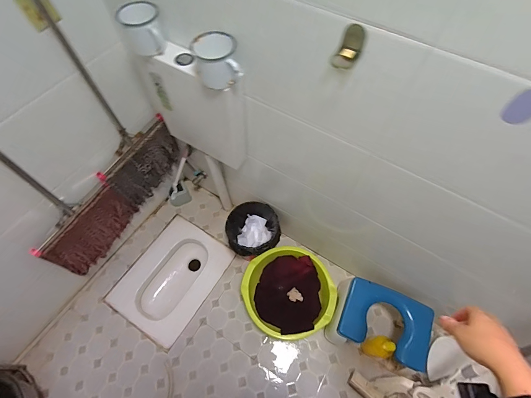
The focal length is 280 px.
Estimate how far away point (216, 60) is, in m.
0.67
